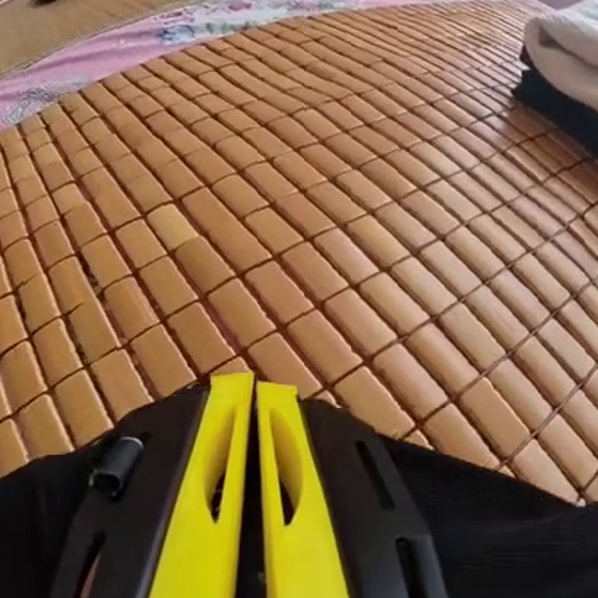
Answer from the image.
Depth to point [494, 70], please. 43.6 cm
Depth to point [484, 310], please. 24.3 cm
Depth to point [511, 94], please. 40.0 cm
